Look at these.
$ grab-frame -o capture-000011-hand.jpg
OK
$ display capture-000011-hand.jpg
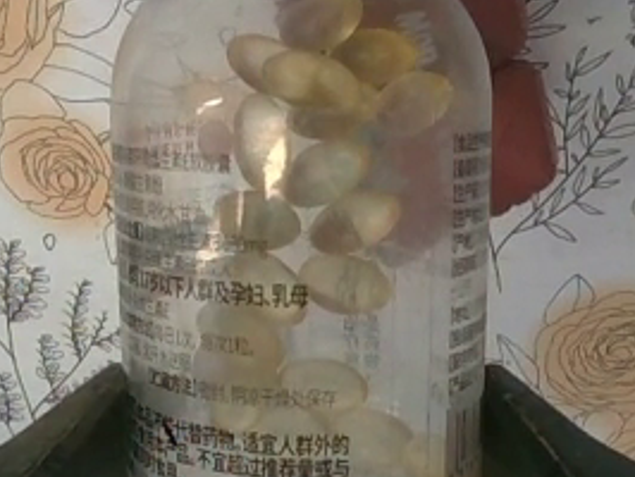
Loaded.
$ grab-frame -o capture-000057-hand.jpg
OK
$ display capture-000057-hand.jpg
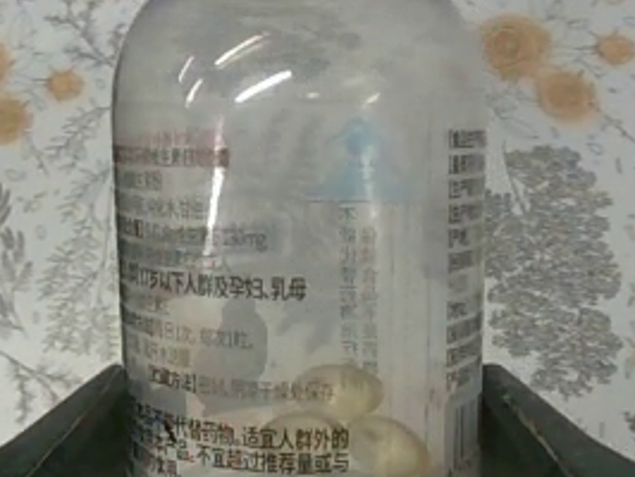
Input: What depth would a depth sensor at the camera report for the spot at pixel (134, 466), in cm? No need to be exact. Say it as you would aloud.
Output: Twelve centimetres.
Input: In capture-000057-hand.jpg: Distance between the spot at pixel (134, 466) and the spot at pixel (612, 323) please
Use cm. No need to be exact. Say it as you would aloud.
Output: Thirty-seven centimetres.
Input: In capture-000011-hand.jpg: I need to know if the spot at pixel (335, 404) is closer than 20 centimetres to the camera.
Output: Yes.
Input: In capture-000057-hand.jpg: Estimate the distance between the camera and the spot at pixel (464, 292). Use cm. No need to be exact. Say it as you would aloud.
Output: Twelve centimetres.
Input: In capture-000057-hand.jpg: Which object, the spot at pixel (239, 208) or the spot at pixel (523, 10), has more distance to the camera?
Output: The spot at pixel (523, 10).
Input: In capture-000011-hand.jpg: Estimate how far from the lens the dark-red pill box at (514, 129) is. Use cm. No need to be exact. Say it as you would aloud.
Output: Seventeen centimetres.
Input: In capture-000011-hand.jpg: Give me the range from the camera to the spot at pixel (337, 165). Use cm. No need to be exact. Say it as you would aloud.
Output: Eleven centimetres.
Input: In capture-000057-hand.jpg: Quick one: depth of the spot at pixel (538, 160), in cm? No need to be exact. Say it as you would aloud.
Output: Forty-nine centimetres.
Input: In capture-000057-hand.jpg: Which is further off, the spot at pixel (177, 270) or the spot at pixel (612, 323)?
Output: The spot at pixel (612, 323).
